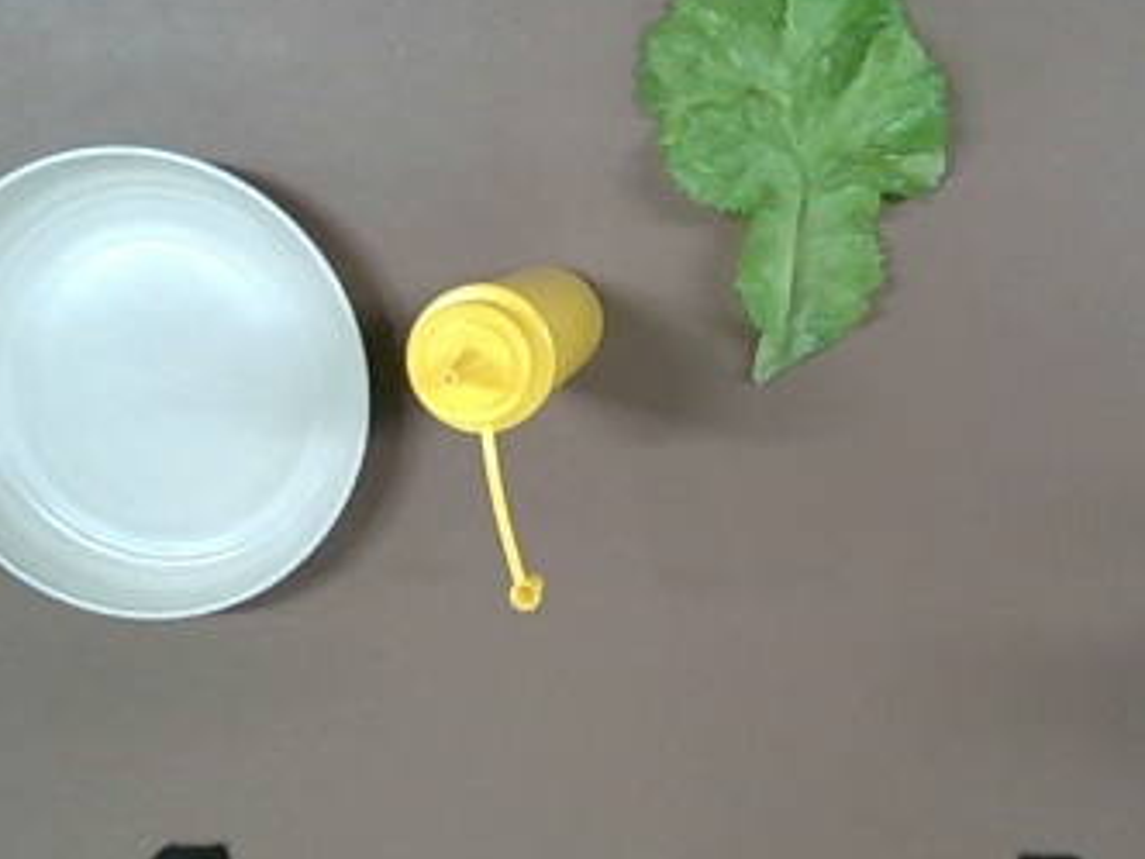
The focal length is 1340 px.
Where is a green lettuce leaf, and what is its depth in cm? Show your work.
Location: (788, 81)
Edges: (691, 196), (941, 90)
Size in pixels = √((941 - 691)² + (196 - 90)²) = 272 px
Actual size ≈ 10.4 cm
Depth = focal length × actual size / size in pixels = 1340 × 10.4 / 272 = 51.2 cm
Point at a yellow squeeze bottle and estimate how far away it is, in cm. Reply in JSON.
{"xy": [494, 343], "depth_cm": 40.8}
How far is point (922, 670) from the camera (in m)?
0.572
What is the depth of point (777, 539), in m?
0.567
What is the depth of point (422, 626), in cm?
58.1
